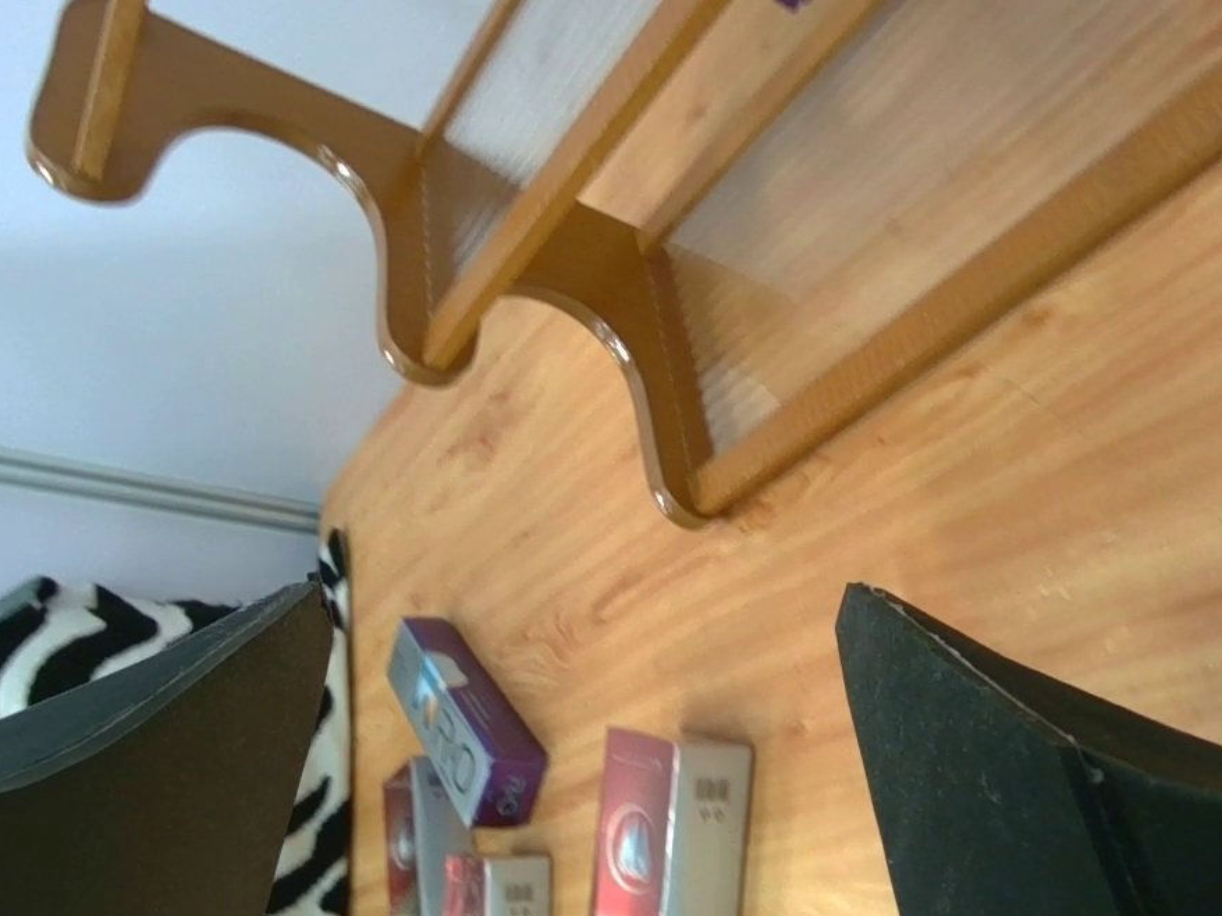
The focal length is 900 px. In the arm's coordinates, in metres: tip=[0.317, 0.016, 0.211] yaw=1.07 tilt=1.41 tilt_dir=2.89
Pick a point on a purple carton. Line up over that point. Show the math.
Purple carton: at (486, 753)
Spot straight below the gripper: (1185, 708)
Error right in the image ~ -0.359 m
Error up in the image ~ 0.022 m (measured parallel to the ground, though from here the point appears below the landing spot)
Image right, in the arm's axes = (cos(yaw), sin(yaw)) = (cos(1.07), sin(1.07)) = (0.480, 0.877)
Image up, in the arm's axes = (-sin(yaw), cos(yaw)) = (-0.877, 0.480)
Move = error right * image right + error up * image up = -0.359 * (0.480, 0.877) + 0.022 * (-0.877, 0.480) = (-0.192, -0.304) m
Goal = tip + move = (0.317, 0.016) + (-0.192, -0.304) = (0.125, -0.288) m
Distance to move = sqrt((-0.192)**2 + (-0.304)**2) = 0.360 m
Already lined up (within 0.02 m)? 0.360 >= 0.02, so no
